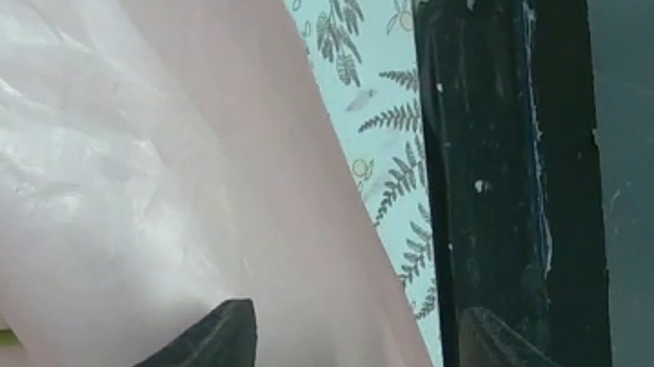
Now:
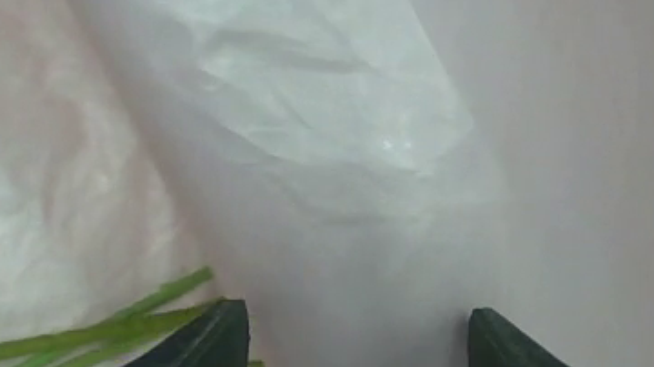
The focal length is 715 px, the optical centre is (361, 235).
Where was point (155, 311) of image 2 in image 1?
hidden
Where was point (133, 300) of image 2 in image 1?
hidden
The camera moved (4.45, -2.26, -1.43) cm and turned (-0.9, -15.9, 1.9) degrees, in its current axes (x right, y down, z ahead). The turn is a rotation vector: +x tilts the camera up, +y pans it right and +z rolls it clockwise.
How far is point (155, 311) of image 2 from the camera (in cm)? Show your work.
In image 1: hidden, so can't triangulate
Estimated depth ≈ 26.5 cm
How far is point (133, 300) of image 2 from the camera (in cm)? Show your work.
In image 1: hidden, so can't triangulate
Estimated depth ≈ 26.3 cm
